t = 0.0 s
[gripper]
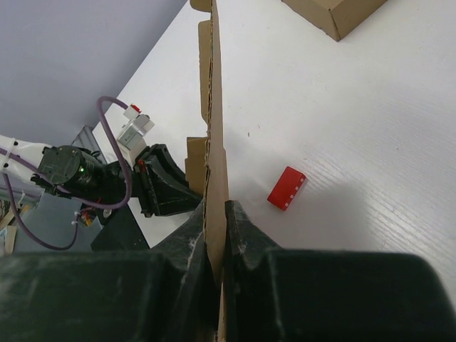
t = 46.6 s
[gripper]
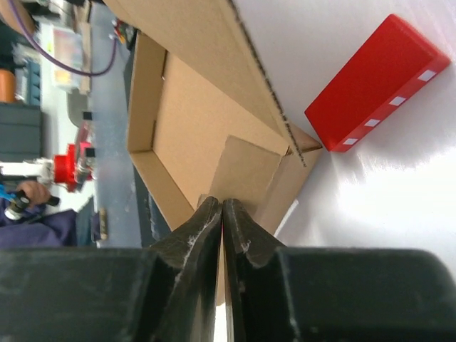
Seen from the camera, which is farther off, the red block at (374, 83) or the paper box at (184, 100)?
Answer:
the paper box
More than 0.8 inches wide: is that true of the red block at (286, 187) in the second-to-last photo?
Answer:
yes
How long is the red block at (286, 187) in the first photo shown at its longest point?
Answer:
2.3 inches
